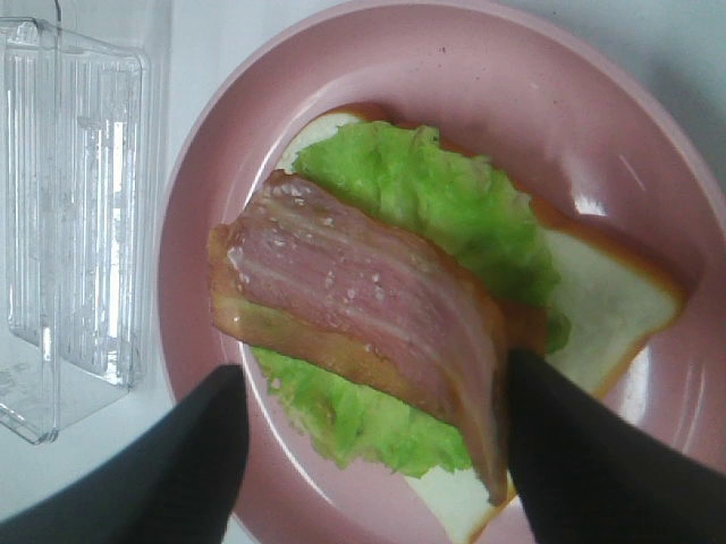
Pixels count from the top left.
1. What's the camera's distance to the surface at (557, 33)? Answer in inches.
around 5.5 in
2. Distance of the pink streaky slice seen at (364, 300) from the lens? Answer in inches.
around 7.0 in
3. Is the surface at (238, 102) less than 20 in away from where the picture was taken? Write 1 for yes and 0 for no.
1
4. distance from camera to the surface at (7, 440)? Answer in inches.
around 14.8 in
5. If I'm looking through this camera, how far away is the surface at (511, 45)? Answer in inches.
around 6.2 in
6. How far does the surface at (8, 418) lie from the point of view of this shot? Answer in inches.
around 10.7 in
